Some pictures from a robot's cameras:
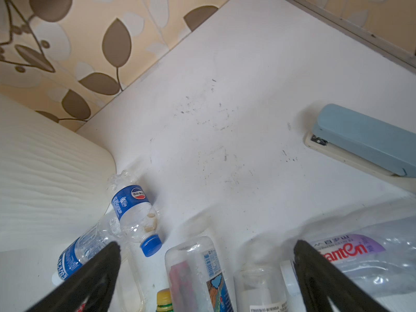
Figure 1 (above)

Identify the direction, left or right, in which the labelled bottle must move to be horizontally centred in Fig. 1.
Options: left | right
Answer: left
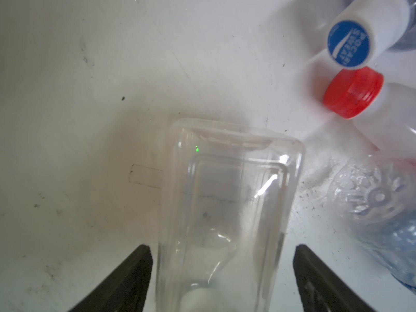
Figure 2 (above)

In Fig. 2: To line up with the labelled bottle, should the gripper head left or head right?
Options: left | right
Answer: right
